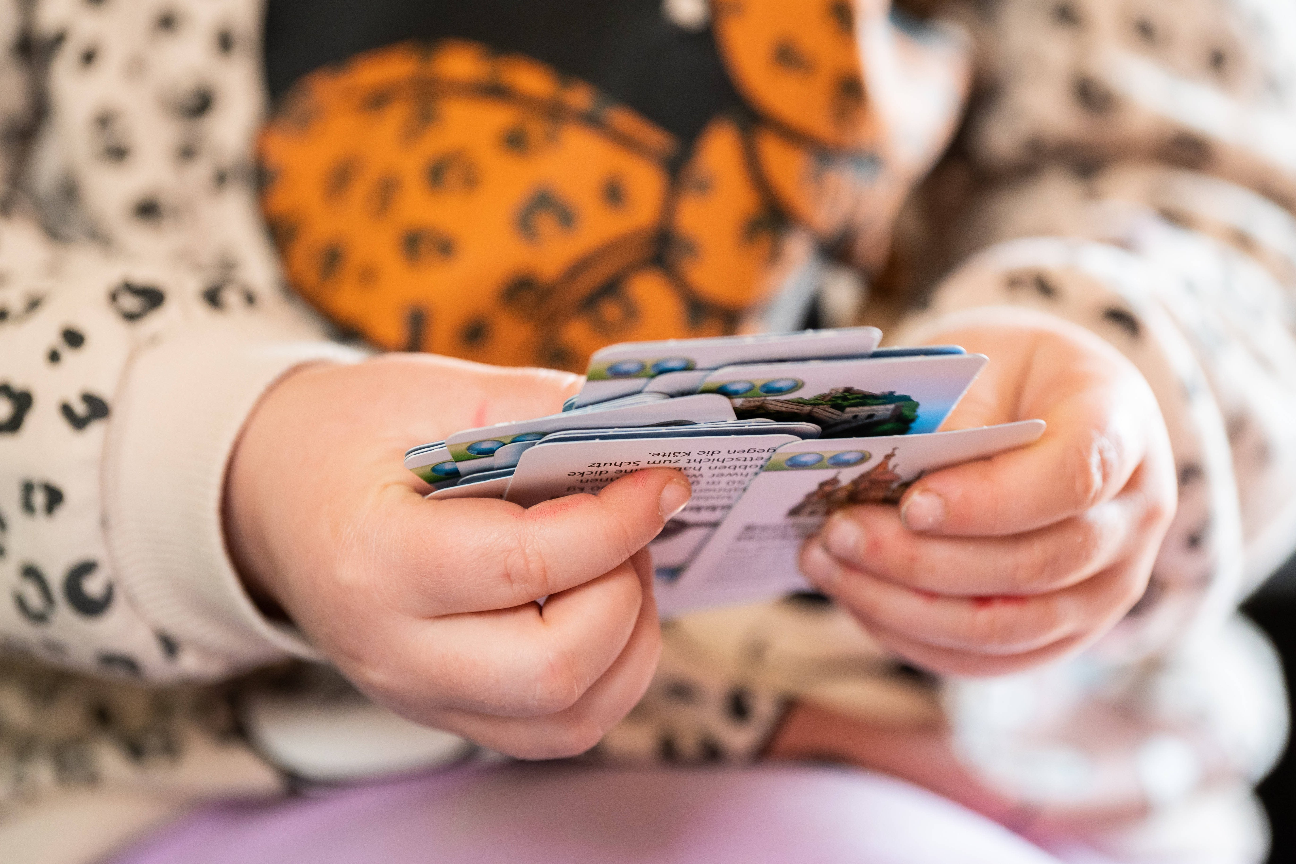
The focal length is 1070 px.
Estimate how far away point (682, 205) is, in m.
0.266
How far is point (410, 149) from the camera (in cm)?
26.5
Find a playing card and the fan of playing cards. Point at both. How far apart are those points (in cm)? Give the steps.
Playing card: pixel (810, 503), depth ≈ 19.5 cm
Fan of playing cards: pixel (736, 446), depth ≈ 16.7 cm
Difference across the image ≈ 1.9 cm
Depth difference = 19.5 - 16.7 = 2.8 cm
Distance = √(difference across the image² + depth difference²) = √(1.9² + 2.8²) = 3.4 cm
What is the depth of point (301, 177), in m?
0.276
